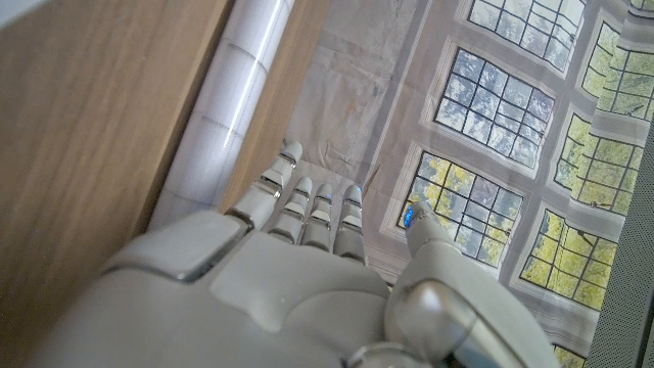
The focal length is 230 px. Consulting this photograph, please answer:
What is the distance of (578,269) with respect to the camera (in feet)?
1.92

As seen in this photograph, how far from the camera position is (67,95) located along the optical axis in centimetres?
8.5

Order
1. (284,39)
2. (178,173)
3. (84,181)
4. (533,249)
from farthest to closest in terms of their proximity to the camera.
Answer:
(533,249) → (284,39) → (178,173) → (84,181)

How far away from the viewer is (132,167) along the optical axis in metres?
0.12

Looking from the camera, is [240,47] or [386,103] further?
[386,103]

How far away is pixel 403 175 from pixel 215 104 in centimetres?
41.3

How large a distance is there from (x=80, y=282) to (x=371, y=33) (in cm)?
57.3

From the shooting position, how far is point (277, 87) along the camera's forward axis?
32.8cm

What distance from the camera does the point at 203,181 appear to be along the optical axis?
0.15 m

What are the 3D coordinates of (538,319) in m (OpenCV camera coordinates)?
(0.499, 0.284, 0.547)

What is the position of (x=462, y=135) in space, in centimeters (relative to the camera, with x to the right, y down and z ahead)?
(29.0, -11.6, 50.2)

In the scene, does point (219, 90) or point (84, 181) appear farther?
point (219, 90)

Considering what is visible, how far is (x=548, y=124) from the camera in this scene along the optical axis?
0.53m

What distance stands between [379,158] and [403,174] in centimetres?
5.9

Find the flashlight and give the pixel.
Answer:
(409, 216)

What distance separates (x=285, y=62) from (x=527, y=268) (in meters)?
0.66

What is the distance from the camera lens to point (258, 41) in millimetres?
158

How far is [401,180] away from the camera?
49.0 centimetres
